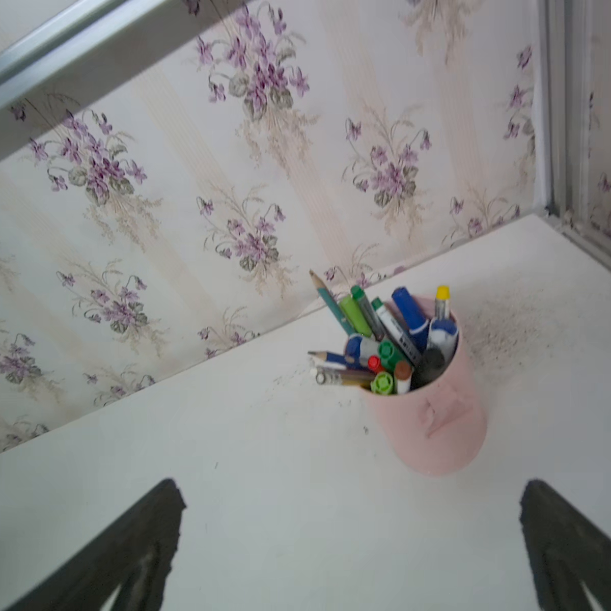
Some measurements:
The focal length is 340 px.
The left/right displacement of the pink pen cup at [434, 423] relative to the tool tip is 68 mm right.
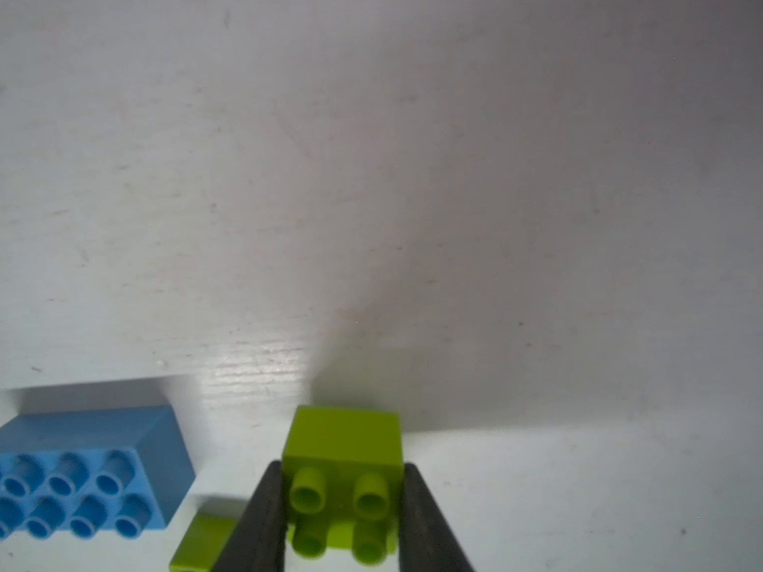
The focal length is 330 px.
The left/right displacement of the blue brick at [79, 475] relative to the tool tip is 78 mm left.
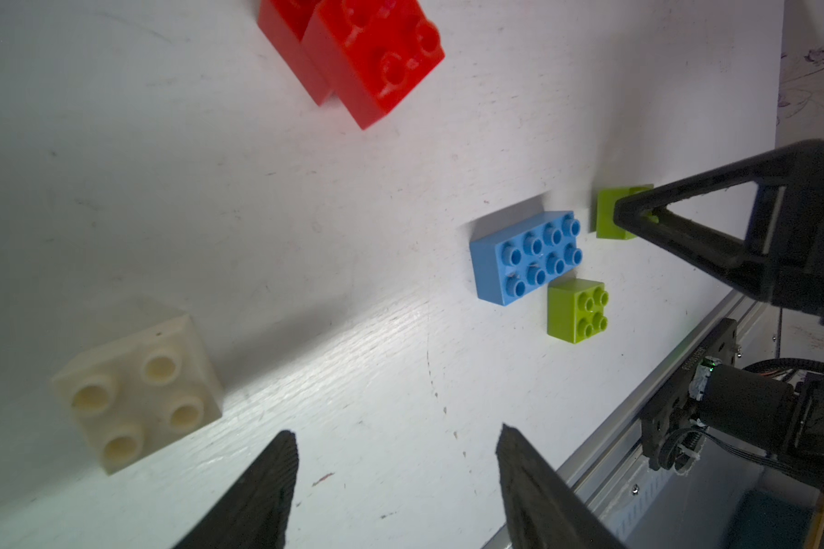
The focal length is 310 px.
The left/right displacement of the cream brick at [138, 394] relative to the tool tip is 76 mm left.
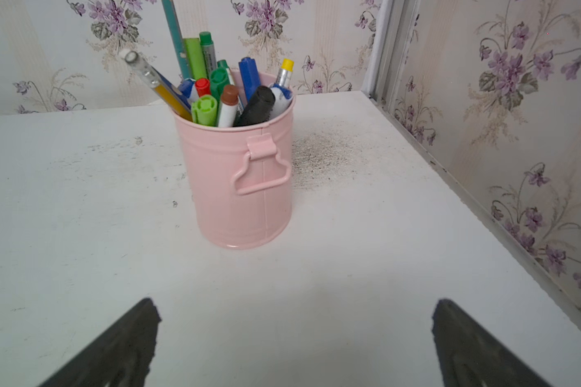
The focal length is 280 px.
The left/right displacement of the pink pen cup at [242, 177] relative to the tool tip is 34 mm left.
